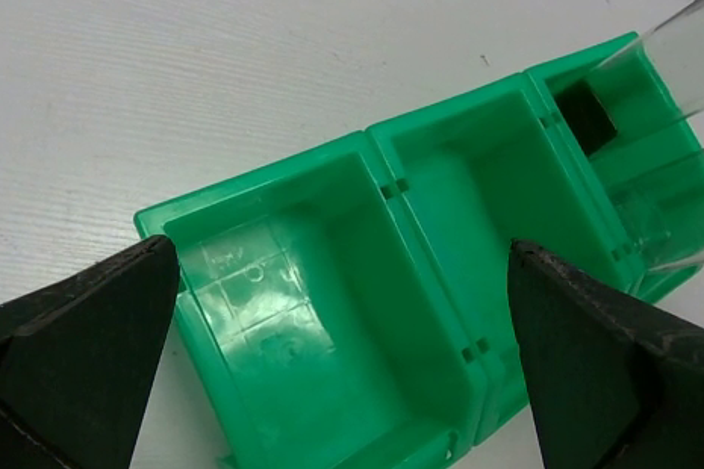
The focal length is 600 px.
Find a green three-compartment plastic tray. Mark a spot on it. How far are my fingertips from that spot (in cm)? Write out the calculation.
Where the fingertips would meet: pixel (339, 251), depth ≈ 14.9 cm
Green three-compartment plastic tray: pixel (344, 315), depth ≈ 34.9 cm
Ahead = object depth − fingertip depth = 34.9 − 14.9 = 20.0 cm
Right of the fingertips ≈ -0.4 cm
Down from the fingertips ≈ 6.0 cm
Total distance = √(ahead² + right² + down²) = √(20.0² + (-0.4)² + 6.0²) = 20.9 cm
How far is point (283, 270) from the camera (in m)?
0.342
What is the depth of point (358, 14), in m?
0.426
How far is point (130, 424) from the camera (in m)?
0.120
